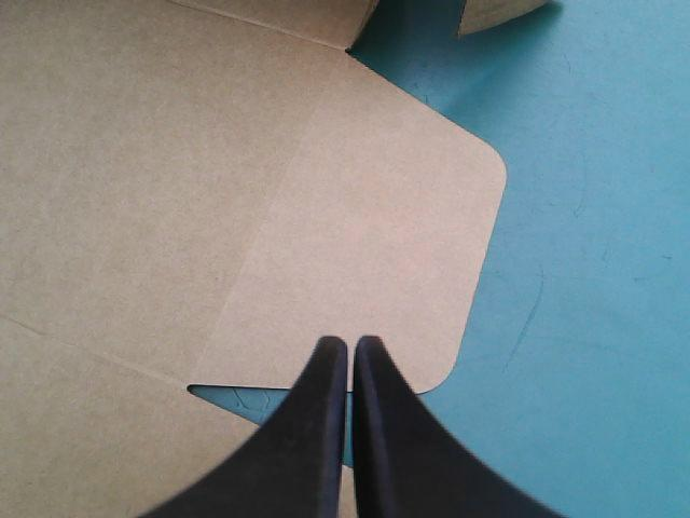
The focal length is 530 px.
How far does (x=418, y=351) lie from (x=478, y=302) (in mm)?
34

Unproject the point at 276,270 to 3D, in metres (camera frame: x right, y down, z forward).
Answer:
(-0.029, 0.016, 0.231)

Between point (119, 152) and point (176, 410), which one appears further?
point (119, 152)

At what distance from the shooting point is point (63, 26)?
0.28 m

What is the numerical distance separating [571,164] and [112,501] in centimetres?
24.0

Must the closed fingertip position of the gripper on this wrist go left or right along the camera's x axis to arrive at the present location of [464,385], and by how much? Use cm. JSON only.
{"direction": "right", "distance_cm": 4.7}

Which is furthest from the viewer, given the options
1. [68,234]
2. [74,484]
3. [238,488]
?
[68,234]

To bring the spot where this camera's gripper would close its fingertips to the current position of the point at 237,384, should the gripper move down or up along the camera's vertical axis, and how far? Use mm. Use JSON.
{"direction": "down", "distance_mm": 28}

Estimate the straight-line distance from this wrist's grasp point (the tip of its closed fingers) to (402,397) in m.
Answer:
0.03

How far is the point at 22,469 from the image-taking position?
199 mm

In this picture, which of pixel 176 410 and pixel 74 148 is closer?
pixel 176 410

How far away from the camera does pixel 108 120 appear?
25.9cm

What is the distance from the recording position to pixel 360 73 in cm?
27.2

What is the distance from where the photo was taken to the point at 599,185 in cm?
25.0

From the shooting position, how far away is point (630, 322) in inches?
8.89

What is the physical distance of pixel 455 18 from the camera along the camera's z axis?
0.29 metres

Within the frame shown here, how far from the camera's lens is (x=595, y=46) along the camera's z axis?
28.1cm

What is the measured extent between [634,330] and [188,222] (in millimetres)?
197

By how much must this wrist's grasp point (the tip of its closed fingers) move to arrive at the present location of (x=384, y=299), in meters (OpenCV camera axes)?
(0.016, -0.004, 0.105)

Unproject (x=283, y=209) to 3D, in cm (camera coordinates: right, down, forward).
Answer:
(-2.8, -1.1, 24.2)

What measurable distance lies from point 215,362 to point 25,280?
90 millimetres

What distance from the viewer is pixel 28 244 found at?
0.23 m

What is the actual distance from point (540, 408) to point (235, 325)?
12.7 centimetres

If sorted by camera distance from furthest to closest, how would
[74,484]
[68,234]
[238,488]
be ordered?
[68,234]
[74,484]
[238,488]

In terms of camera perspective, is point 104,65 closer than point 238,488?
No

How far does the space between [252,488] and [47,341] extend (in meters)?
0.19

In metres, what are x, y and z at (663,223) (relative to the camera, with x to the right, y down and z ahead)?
(0.145, -0.005, 0.243)
